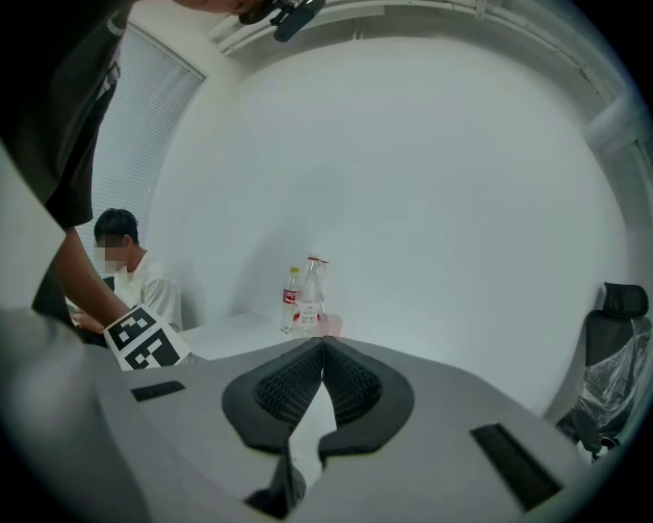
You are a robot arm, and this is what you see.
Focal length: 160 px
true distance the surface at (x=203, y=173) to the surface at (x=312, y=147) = 31 inches
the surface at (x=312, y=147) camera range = 22 inches
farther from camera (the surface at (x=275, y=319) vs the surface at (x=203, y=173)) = the surface at (x=203, y=173)
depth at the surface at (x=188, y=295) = 32 inches
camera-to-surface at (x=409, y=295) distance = 18 inches
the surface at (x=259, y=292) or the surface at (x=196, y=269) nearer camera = the surface at (x=259, y=292)
